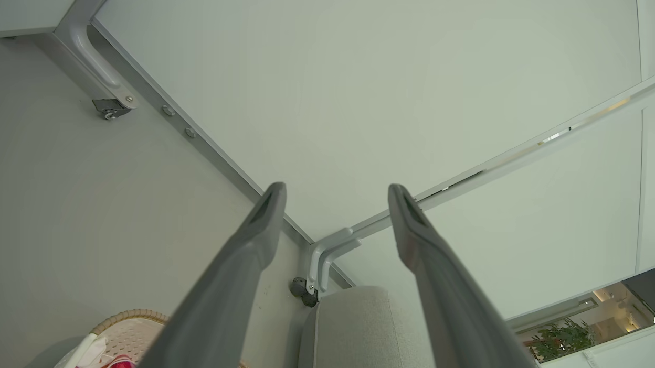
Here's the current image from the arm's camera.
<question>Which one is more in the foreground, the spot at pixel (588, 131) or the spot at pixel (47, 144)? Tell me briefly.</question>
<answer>That's the spot at pixel (47, 144).</answer>
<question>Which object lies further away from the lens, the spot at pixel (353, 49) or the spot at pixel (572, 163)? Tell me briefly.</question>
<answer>The spot at pixel (572, 163).</answer>
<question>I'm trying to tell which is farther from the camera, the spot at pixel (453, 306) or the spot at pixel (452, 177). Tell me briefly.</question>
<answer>The spot at pixel (452, 177), it's more distant.</answer>
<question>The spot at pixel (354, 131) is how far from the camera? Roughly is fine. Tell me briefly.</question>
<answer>Its depth is about 0.75 meters.</answer>
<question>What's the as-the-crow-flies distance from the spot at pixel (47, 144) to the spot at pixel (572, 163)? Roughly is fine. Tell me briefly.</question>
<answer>I'd say 1.36 meters.</answer>
